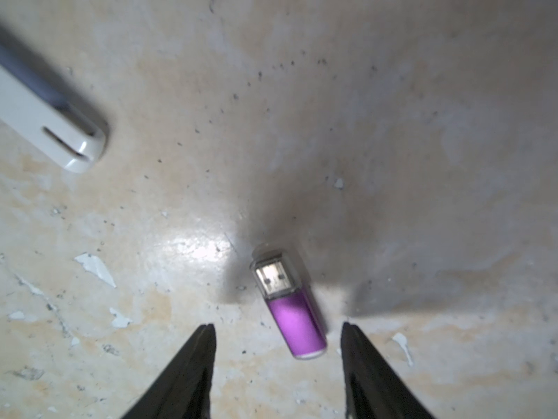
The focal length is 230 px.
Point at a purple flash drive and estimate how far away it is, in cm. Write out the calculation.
Location: (284, 294)
Edges: (265, 253), (313, 357)
Span in the image = √((313 - 265)² + (357 - 253)²) = 115 px
Physical span ≈ 5.0 cm
Distance = focal length × physical span / span in the image = 230 × 5.0 / 115 = 10.0 cm
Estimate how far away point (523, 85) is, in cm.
7.0
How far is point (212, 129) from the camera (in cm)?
8.3
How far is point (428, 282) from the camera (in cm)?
9.6
